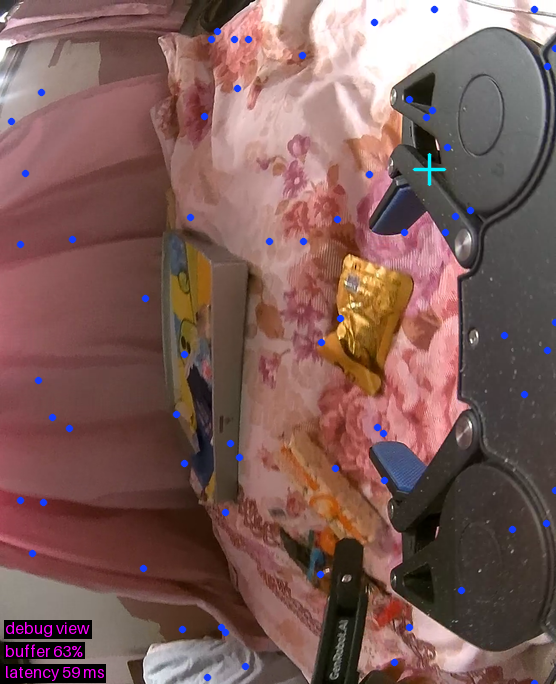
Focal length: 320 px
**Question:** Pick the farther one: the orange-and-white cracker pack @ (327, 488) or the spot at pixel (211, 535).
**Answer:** the spot at pixel (211, 535)

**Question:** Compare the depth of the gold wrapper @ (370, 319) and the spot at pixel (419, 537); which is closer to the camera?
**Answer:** the spot at pixel (419, 537)

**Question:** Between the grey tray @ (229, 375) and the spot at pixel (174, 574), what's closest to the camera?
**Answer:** the grey tray @ (229, 375)

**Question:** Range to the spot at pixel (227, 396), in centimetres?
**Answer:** 33.4 centimeters

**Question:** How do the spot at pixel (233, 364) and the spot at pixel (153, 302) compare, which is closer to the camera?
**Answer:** the spot at pixel (233, 364)

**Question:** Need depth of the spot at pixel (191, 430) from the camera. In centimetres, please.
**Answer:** 54.1 centimeters

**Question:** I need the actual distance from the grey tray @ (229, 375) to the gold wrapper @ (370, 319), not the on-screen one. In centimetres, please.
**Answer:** 16.1 centimeters

